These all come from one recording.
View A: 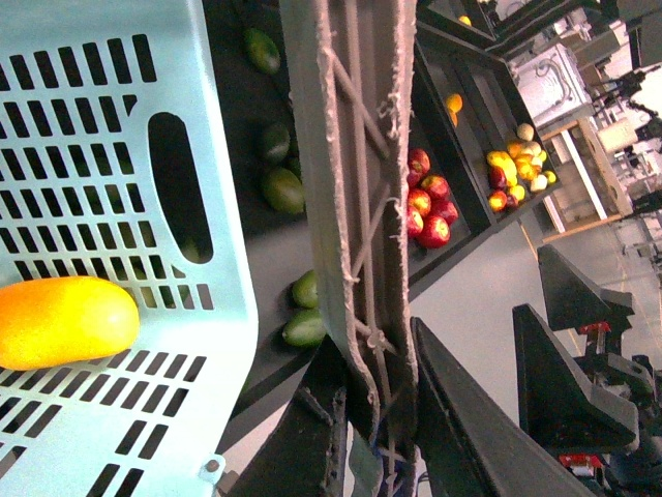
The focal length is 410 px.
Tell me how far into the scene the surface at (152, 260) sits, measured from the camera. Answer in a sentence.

The camera is separated from the surface at (152, 260) by 0.280 m.

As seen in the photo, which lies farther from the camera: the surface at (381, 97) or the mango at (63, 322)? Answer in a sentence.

Of the surface at (381, 97) and the mango at (63, 322), the camera is farther from the mango at (63, 322).

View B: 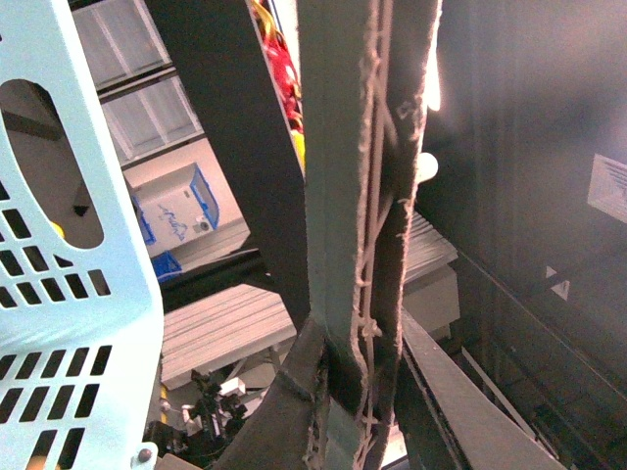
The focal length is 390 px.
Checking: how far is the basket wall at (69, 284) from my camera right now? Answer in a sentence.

In camera coordinates, the basket wall at (69, 284) has a depth of 0.265 m.

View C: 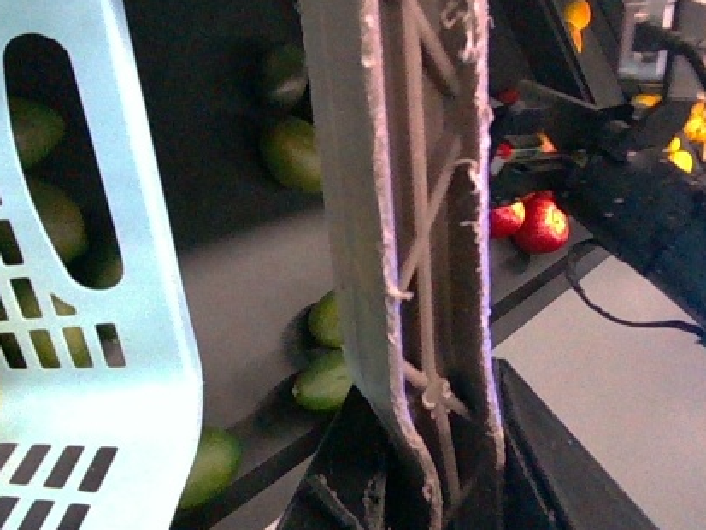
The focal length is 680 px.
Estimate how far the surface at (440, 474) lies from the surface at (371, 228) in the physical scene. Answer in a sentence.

The distance separating the surface at (371, 228) and the surface at (440, 474) is roughly 0.032 m.

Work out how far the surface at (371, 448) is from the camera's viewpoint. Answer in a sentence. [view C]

The surface at (371, 448) has a depth from the camera of 0.076 m.

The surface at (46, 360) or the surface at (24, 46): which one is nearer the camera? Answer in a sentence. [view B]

The nearer to the camera, of the surface at (46, 360) and the surface at (24, 46), is the surface at (24, 46).

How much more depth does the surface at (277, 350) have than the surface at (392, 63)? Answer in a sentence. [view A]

How much farther the surface at (277, 350) is than the surface at (392, 63) from the camera: 0.459 m.

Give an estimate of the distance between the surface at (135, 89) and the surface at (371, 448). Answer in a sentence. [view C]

The real-world distance between the surface at (135, 89) and the surface at (371, 448) is approximately 0.191 m.

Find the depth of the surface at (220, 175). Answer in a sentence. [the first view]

The image puts the surface at (220, 175) at a depth of 0.239 m.

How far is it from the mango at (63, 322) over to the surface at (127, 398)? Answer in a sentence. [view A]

The vector from the mango at (63, 322) to the surface at (127, 398) has a length of 0.059 m.

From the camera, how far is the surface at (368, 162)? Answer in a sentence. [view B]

From the lens, the surface at (368, 162) is about 0.061 m away.

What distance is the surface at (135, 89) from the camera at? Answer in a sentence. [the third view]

The estimated depth of the surface at (135, 89) from the camera is 0.232 m.

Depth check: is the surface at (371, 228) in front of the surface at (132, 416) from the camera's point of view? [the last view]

yes

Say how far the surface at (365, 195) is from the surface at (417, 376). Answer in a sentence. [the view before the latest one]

Going straight from the surface at (365, 195) to the surface at (417, 376) covers 0.038 m.

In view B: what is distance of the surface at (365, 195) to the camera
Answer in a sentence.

Looking through the camera, the surface at (365, 195) is about 0.064 m away.

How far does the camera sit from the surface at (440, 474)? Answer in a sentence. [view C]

Relative to the camera, the surface at (440, 474) sits at a depth of 0.079 m.

